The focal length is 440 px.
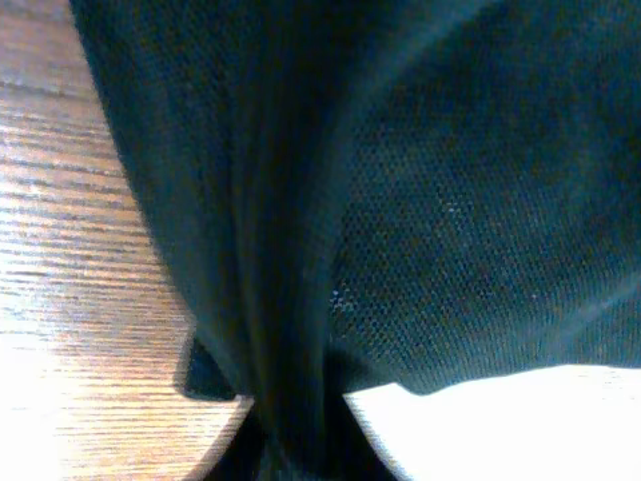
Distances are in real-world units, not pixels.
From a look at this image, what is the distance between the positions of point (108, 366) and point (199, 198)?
1.70 inches

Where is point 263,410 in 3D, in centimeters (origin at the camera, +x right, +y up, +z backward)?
(-1.0, -2.9, -7.3)

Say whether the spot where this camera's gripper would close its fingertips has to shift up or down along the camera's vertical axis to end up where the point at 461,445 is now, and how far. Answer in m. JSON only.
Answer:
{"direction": "down", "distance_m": 0.028}

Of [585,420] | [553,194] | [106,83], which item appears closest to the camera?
[106,83]

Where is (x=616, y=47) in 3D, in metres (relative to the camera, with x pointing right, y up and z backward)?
(0.053, 0.034, -0.079)

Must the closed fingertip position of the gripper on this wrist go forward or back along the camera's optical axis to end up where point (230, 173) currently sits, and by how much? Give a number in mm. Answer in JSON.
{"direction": "back", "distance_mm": 22}

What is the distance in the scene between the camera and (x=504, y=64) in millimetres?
75

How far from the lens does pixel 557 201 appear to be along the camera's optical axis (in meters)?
0.086

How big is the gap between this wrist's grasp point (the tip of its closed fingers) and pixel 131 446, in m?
0.044

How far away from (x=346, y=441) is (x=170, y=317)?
4.2cm

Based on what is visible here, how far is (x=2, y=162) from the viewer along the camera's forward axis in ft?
0.209

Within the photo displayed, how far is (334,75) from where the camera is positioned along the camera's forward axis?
0.219 feet

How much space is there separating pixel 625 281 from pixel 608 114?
0.121ft

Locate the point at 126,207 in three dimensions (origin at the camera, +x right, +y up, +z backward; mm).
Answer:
(-33, 6, -72)

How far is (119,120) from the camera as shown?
6.5cm

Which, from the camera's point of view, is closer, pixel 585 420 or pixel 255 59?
pixel 255 59

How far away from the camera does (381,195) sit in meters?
0.078

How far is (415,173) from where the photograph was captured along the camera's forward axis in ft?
0.256

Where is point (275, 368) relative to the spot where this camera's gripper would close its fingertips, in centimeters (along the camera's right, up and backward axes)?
(-0.4, 1.0, 1.4)

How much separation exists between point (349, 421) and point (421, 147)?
4.8 cm

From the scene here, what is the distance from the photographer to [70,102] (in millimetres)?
62

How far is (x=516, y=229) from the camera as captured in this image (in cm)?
8.6

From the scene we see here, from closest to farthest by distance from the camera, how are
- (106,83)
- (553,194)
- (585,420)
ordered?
(106,83) → (553,194) → (585,420)

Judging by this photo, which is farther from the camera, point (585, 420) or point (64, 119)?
point (585, 420)

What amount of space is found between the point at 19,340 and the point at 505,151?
0.321ft

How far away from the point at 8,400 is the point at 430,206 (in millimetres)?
93
